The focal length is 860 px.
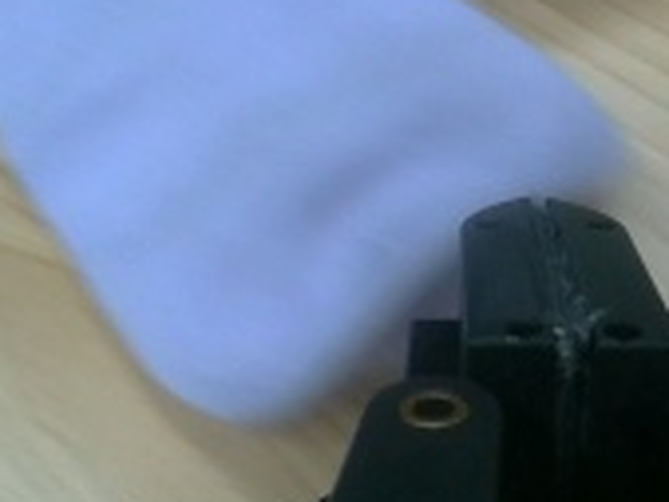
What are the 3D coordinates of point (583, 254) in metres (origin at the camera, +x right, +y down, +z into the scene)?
(0.027, 0.000, 0.089)

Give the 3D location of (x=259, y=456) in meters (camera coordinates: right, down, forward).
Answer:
(-0.011, 0.031, 0.131)

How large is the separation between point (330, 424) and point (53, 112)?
0.256 feet

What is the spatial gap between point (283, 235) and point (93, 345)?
1.38 inches

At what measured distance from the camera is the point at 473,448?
0.066 metres

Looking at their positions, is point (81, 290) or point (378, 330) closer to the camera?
point (378, 330)

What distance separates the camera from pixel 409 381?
0.076 m

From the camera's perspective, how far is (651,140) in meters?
0.142

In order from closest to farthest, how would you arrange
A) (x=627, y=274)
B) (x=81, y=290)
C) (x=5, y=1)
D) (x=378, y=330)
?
(x=627, y=274)
(x=378, y=330)
(x=81, y=290)
(x=5, y=1)

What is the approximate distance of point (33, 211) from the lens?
157mm

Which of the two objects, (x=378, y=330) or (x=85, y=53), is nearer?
(x=378, y=330)

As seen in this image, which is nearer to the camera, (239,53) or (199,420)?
(199,420)

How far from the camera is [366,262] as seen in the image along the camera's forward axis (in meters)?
0.128

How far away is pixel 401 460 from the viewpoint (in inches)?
2.58

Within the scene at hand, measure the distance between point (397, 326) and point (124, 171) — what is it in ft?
0.196

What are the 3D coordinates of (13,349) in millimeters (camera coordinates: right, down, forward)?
(-51, 16, 146)

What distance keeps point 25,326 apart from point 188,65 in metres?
0.054

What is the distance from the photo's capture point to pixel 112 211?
5.96 inches

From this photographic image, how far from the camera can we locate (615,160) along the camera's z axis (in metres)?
0.140

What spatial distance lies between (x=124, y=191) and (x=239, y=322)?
0.111 ft

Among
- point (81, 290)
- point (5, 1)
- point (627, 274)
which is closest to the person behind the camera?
point (627, 274)

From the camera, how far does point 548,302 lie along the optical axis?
8.1 centimetres

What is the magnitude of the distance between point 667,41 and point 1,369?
0.126 m
